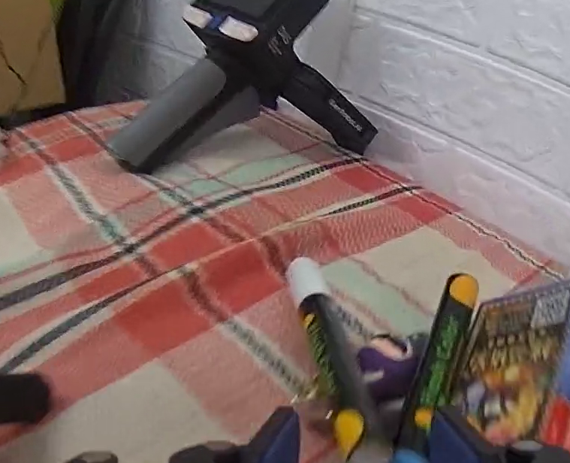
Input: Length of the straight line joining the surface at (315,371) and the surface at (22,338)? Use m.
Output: 0.130 metres
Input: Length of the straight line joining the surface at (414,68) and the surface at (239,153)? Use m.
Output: 0.153 metres
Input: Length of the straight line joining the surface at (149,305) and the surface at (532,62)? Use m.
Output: 0.298 metres
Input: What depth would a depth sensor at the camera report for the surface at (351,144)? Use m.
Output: 0.425 metres
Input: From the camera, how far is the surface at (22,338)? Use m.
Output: 0.224 metres
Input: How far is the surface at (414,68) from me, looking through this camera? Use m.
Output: 0.423 metres
